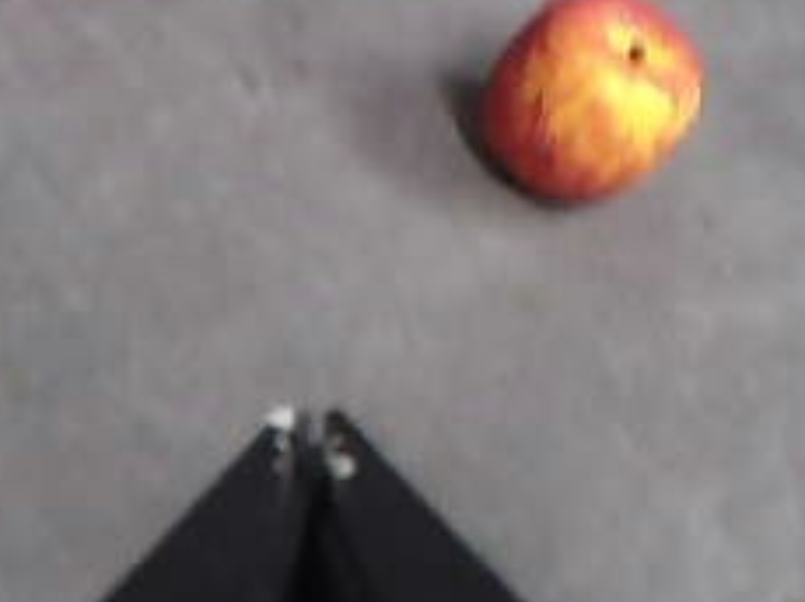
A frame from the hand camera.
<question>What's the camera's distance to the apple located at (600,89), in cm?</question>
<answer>52.8 cm</answer>
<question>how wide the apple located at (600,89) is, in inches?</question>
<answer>3.0 in</answer>
